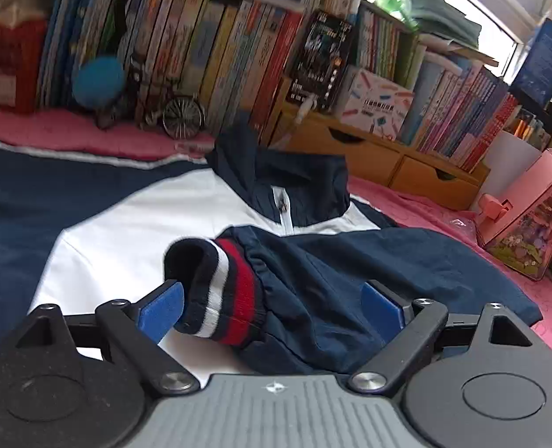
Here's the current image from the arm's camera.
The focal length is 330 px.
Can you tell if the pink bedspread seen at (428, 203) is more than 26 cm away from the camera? yes
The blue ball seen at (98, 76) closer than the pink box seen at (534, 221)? yes
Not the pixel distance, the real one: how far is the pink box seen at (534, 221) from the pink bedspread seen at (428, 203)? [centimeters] 22.4 cm
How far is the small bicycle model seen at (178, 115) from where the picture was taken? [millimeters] 444 mm
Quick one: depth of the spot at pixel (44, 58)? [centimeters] 32.5 cm
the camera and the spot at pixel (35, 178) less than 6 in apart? no
